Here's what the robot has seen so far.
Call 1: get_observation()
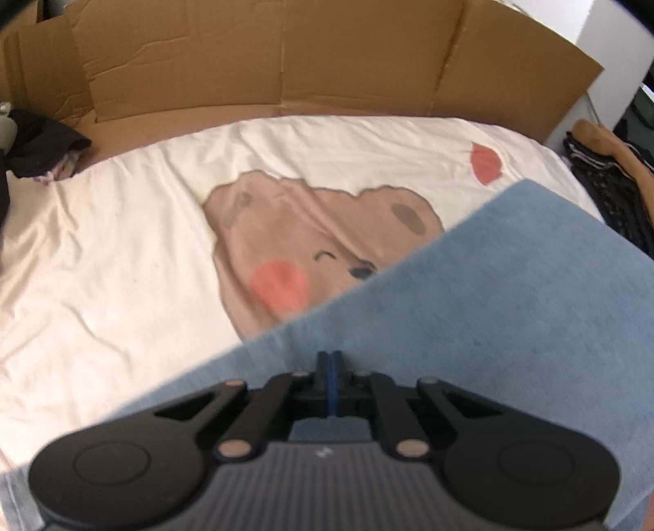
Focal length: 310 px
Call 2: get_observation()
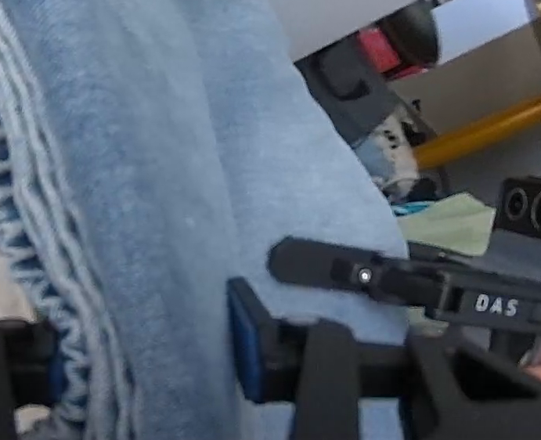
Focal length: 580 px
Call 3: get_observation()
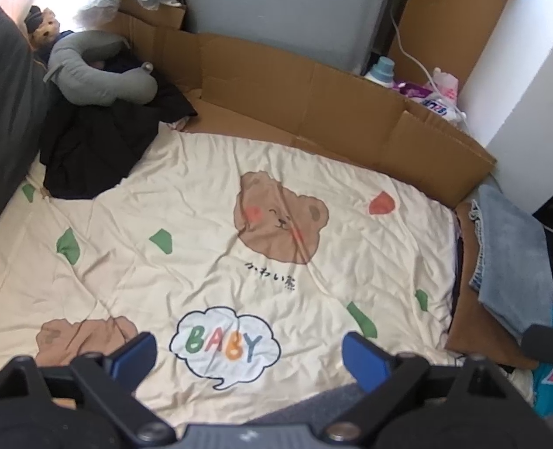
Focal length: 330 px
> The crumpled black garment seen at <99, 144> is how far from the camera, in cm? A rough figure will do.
60cm
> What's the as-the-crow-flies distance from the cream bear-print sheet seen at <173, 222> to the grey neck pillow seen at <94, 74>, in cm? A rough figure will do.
38cm
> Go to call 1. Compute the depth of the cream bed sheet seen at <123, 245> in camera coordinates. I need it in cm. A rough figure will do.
19cm
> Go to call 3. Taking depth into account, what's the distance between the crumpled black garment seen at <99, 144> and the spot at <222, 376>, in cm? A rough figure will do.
52cm
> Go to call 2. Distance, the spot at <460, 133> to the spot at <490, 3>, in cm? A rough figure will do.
95cm
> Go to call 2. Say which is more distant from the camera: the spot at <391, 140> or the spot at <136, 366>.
the spot at <391, 140>
